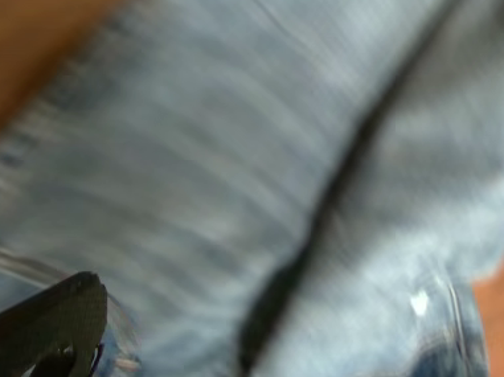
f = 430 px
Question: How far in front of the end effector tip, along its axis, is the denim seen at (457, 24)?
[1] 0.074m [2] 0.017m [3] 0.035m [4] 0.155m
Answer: [4] 0.155m

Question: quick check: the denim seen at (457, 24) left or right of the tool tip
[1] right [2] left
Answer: [1] right

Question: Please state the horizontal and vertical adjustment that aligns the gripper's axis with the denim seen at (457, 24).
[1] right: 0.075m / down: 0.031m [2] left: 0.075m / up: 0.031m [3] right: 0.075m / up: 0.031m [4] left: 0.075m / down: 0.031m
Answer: [3] right: 0.075m / up: 0.031m

